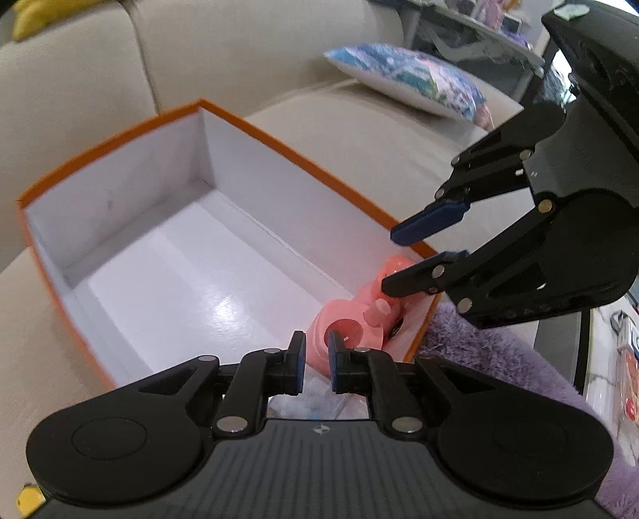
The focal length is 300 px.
<question>Calculate the distance from the surface at [225, 165] to the patterned pillow at [407, 80].</question>
<answer>41.2 centimeters</answer>
<question>Quick check: how far is the surface at [554, 197] from the orange box at [260, 171]?</question>
<answer>24.5 centimeters</answer>
<question>farther from camera: the orange box at [260, 171] than the surface at [425, 86]? Reply YES or NO.</question>
<answer>NO</answer>
